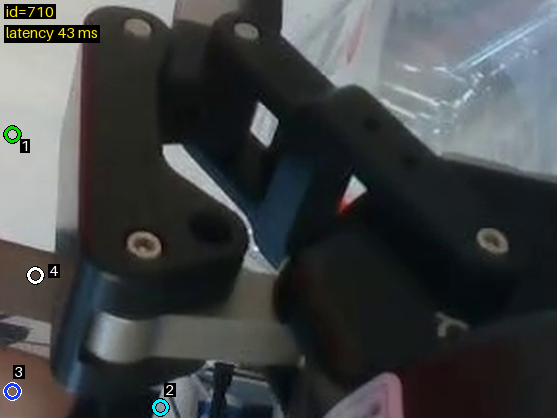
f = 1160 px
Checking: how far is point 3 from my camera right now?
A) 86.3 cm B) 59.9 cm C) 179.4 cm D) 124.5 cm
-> C)
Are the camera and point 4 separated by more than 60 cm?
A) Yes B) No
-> A)
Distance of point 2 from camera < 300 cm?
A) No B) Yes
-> B)
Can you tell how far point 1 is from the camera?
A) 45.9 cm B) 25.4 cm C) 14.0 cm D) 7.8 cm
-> A)
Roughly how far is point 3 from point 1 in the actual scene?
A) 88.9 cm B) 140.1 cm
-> B)
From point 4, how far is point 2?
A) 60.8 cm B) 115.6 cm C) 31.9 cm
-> A)
